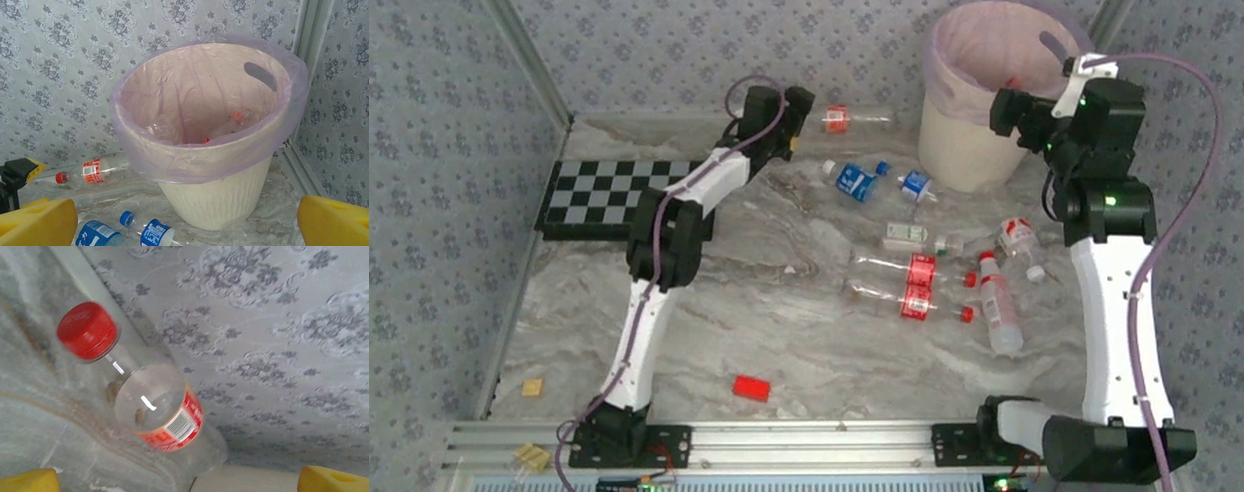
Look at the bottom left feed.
Distance from the fingertips to the red-capped bottle at column 154, row 408: 9 centimetres.
